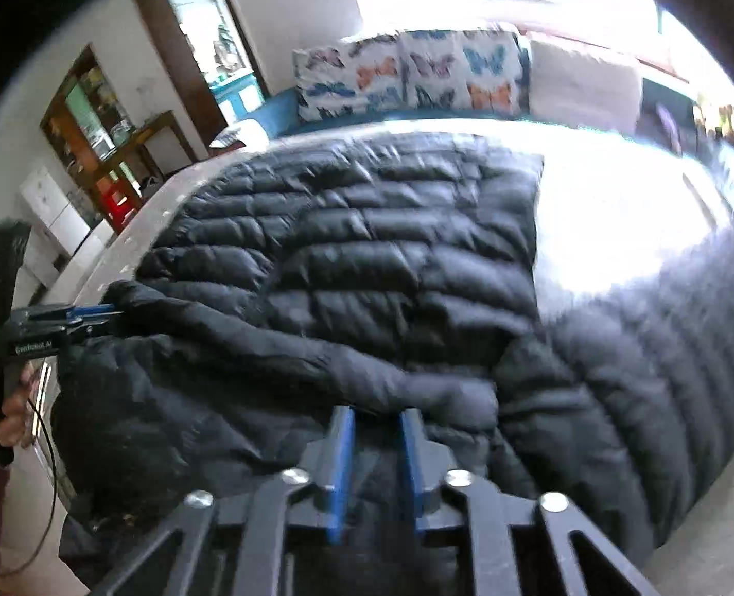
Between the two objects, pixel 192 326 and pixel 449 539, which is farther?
pixel 192 326

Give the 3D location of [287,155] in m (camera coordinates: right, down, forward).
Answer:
(-0.106, -0.194, 0.384)

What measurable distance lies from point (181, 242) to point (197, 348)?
0.620 feet

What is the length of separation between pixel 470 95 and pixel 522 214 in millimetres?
1587

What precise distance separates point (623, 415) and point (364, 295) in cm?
16.6

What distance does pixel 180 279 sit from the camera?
0.929 feet

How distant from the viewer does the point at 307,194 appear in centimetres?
31.2

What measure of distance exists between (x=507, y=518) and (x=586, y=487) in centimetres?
6.0

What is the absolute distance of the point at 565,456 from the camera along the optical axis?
9.6cm

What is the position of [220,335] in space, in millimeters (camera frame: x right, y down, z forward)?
(-89, 21, 175)

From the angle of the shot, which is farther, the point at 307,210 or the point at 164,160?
the point at 164,160

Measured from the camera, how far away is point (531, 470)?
0.337ft

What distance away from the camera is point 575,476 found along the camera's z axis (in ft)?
0.288

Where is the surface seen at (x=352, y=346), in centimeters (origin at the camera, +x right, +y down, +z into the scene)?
(-0.9, 2.9, 19.1)

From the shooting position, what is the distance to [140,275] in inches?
12.34

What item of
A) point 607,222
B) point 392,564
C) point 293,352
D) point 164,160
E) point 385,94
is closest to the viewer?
point 392,564

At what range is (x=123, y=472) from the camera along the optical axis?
0.131m

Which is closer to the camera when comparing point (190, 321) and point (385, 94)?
point (190, 321)

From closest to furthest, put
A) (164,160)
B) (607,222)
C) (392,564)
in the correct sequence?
(392,564)
(607,222)
(164,160)

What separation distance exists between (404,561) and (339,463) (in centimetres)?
6.7

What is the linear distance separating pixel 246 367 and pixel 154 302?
124 millimetres

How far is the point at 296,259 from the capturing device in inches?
10.06

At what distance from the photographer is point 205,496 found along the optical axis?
0.059 metres
